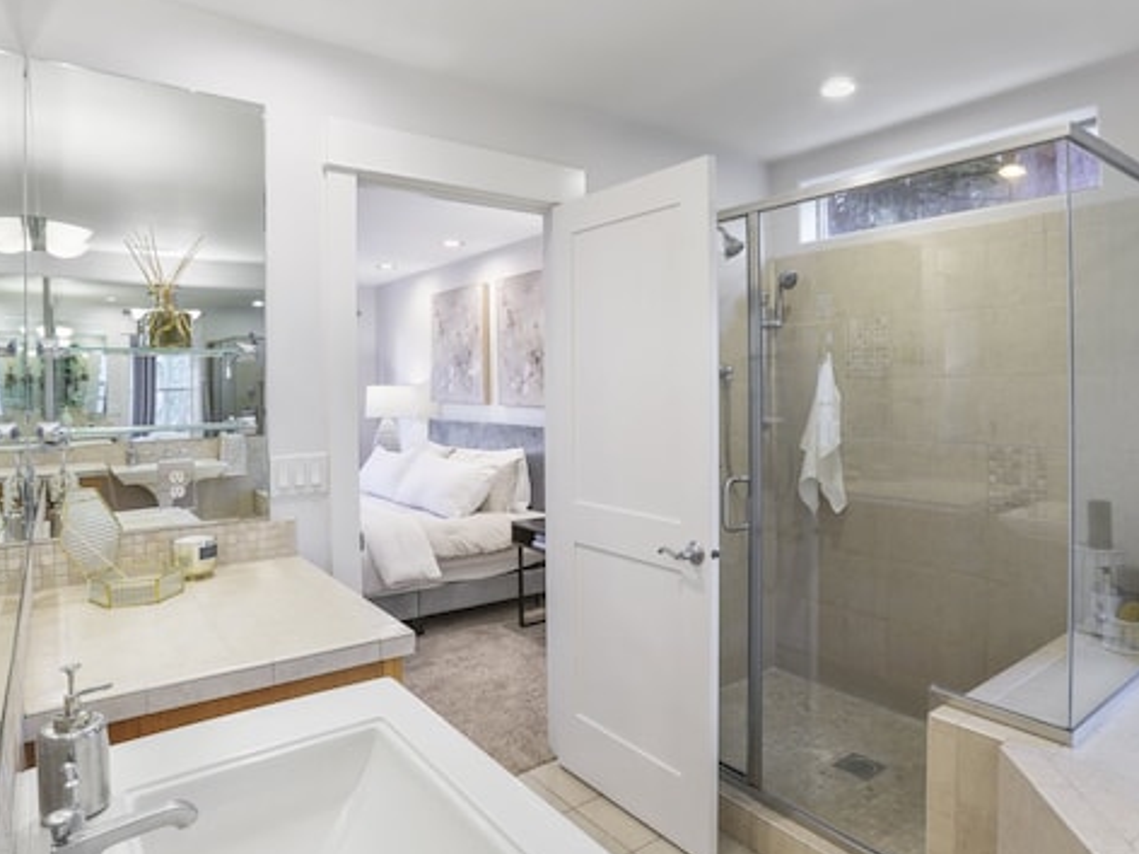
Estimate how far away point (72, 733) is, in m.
0.887
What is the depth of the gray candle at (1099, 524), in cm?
198.0
